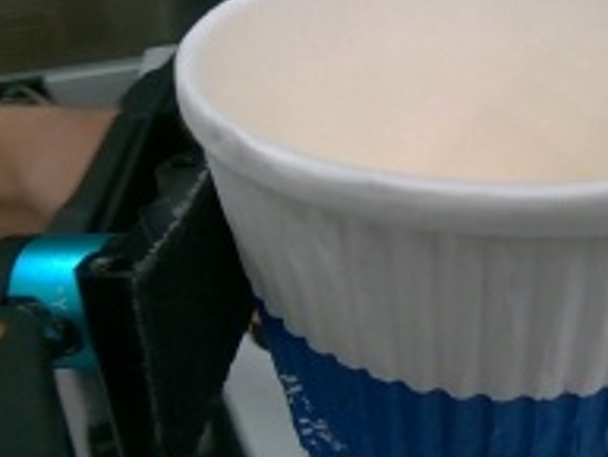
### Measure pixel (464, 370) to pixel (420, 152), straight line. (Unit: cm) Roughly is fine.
7 cm.

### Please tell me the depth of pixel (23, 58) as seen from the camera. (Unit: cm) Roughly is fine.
260 cm.

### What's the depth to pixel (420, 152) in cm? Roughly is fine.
13 cm.

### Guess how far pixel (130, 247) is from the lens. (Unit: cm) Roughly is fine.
8 cm.

